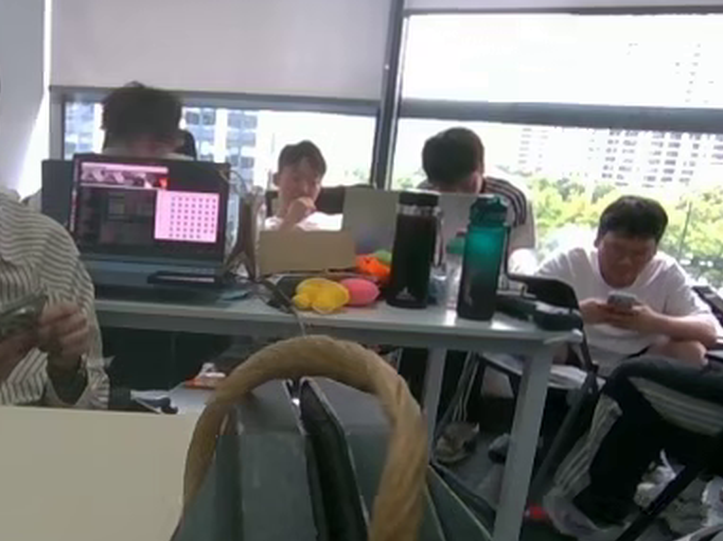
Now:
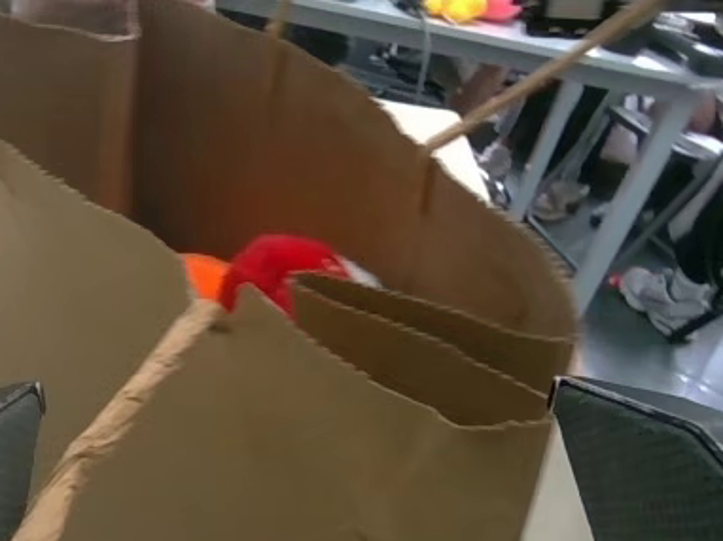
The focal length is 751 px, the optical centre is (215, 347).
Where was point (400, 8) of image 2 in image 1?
[273, 306]
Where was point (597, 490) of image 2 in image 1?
on the gripper
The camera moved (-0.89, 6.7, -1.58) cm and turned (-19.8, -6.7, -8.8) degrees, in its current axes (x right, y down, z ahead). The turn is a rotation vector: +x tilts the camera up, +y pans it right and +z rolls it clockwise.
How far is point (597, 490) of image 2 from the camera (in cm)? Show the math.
Match in image 1: it moves with the camera, so can't triangulate
Depth by eye ≈ 9.1 cm
